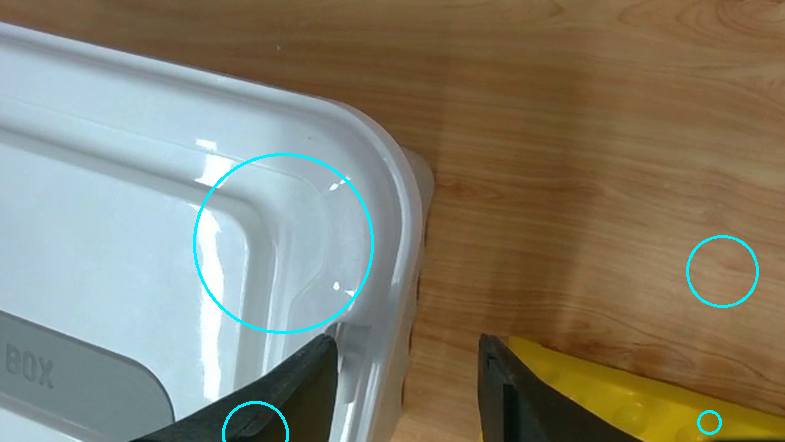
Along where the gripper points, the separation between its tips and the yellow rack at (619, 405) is 4.9 cm.
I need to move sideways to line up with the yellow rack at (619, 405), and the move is 10.4 cm to the right.
